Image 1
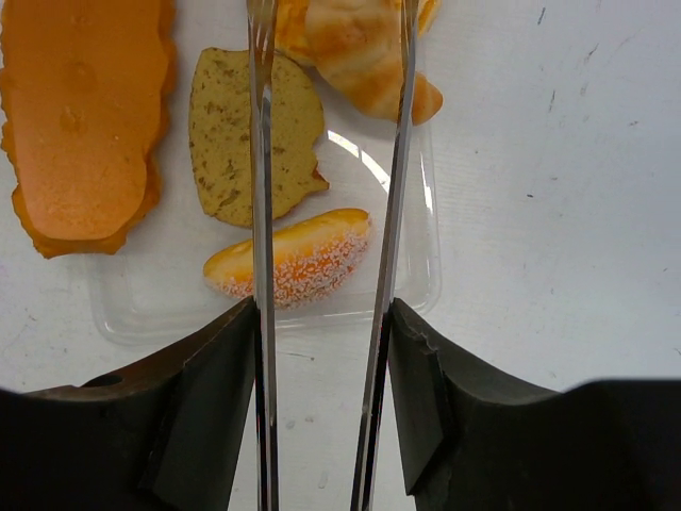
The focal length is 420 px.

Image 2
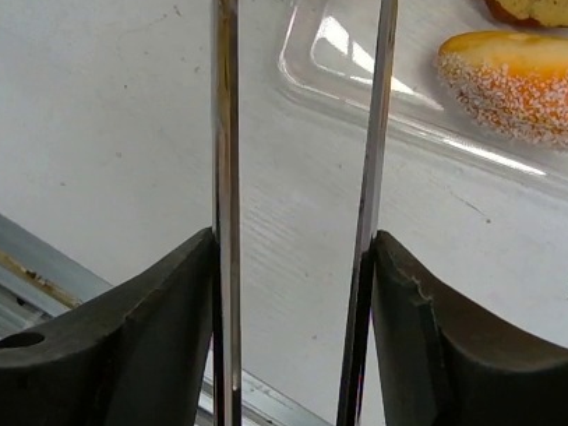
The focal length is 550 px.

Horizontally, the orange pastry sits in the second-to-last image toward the left.
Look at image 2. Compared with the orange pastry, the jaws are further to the left in the image.
